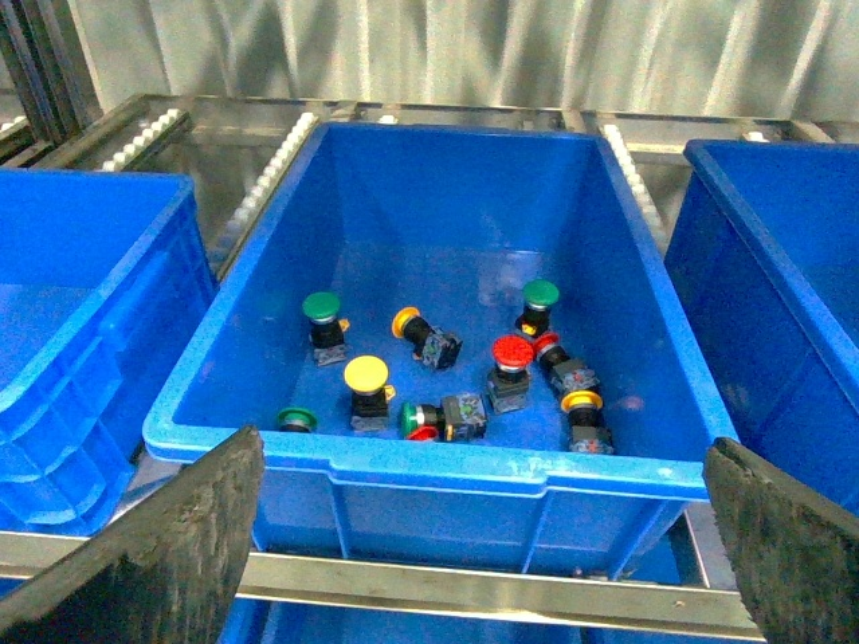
> What is the projected distance from the fingertips to the yellow button seen at x=365, y=376 along the approach direction, in m? Number only.
0.320
> left or right of the gripper, the red button seen at x=512, y=354?
right
> Compute the distance along the gripper's forward axis from the finger tips to the red button seen at x=512, y=354. (Unit: m) Number only.
0.348
> what's the side-to-side gap from the fingers to the yellow button seen at x=365, y=376
(Unit: m)
left by 0.065
